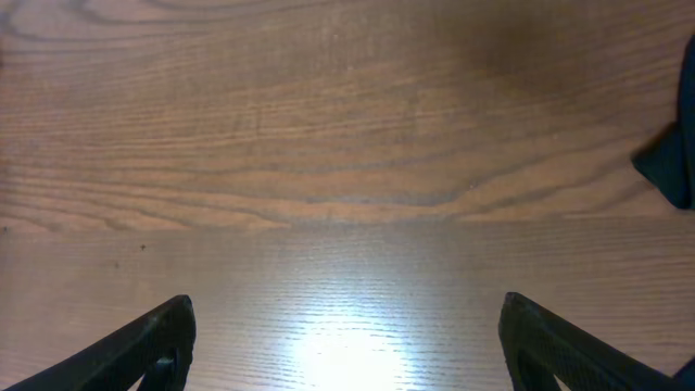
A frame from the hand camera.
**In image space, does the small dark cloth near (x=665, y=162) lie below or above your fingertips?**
The small dark cloth near (x=665, y=162) appears above the fingertips in the picture.

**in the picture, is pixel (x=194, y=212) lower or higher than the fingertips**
Pixel (x=194, y=212) is higher in the picture.

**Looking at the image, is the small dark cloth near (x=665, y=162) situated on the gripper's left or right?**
It's right for the small dark cloth near (x=665, y=162).

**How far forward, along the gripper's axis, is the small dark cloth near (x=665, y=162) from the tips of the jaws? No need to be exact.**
Roughly 6 inches ahead of the tips.

